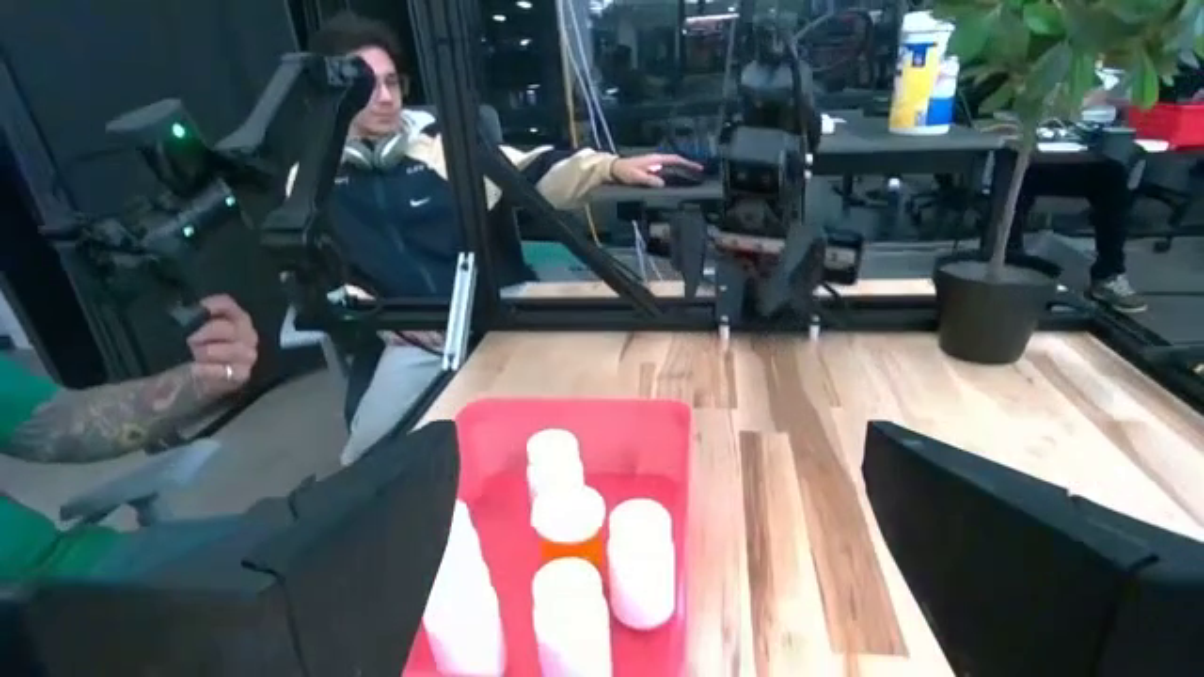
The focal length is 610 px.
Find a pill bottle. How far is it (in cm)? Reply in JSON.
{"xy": [642, 555], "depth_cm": 34.8}
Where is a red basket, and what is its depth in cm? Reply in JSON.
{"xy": [633, 431], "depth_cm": 50.4}
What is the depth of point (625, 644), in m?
0.37
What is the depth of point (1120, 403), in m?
0.57
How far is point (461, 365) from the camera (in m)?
0.74
